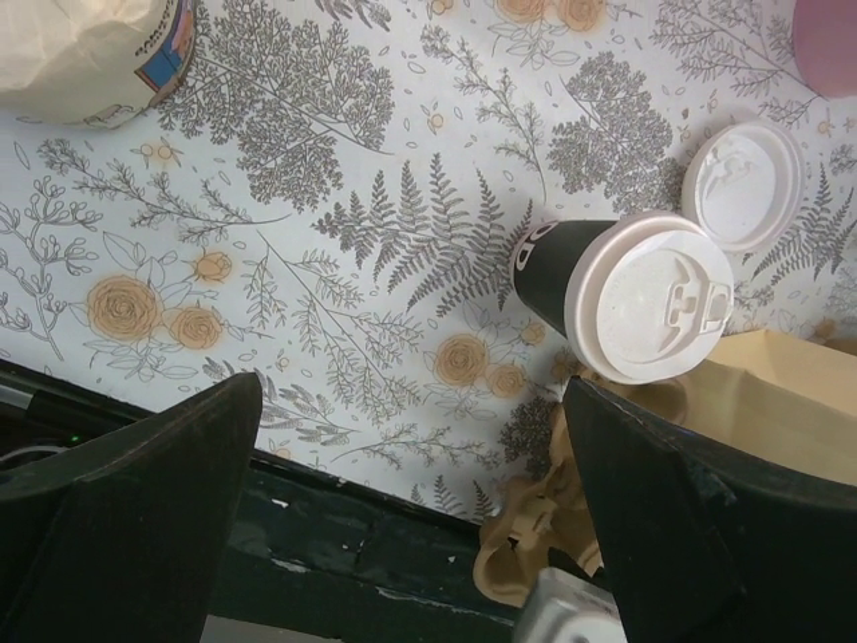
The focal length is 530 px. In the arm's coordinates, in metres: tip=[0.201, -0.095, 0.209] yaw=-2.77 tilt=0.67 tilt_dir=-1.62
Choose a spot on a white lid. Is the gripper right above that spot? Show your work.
White lid: at (742, 193)
Spot straight below the gripper: (320, 274)
Error right in the picture ≈ 0.302 m
Error up in the picture ≈ 0.051 m
Picture right, in the arm's axes = (cos(yaw), sin(yaw)) = (cos(-2.77), sin(-2.77)) = (-0.932, -0.363)
Picture up, in the arm's axes = (-sin(yaw), cos(yaw)) = (0.363, -0.932)
Move = error right × picture right + error up × picture up = 0.302 × (-0.932, -0.363) + 0.051 × (0.363, -0.932) = (-0.263, -0.157) m
Target = tip + move = (0.201, -0.095) + (-0.263, -0.157) = (-0.062, -0.252) m
Length of the move = √((-0.263)² + (-0.157)²) = 0.306 m
Lined up (within 0.02 m)? 0.306 ≥ 0.02, so no
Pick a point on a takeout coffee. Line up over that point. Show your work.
Takeout coffee: at (638, 288)
Spot straight below the gripper: (320, 274)
Error right in the picture ≈ 0.137 m
Error up in the picture ≈ 0.008 m (measured in the arm's xy plane; from this camera angle, the point appears below the landing spot)
Picture right, in the arm's axes = (cos(yaw), sin(yaw)) = (cos(-2.77), sin(-2.77)) = (-0.932, -0.363)
Picture up, in the arm's axes = (-sin(yaw), cos(yaw)) = (0.363, -0.932)
Move = error right × picture right + error up × picture up = 0.137 × (-0.932, -0.363) + 0.008 × (0.363, -0.932) = (-0.125, -0.057) m
Target = tip + move = (0.201, -0.095) + (-0.125, -0.057) = (0.076, -0.152) m
Length of the move = √((-0.125)² + (-0.057)²) = 0.137 m
Already lined up (within 0.02 m)? 0.137 ≥ 0.02, so no
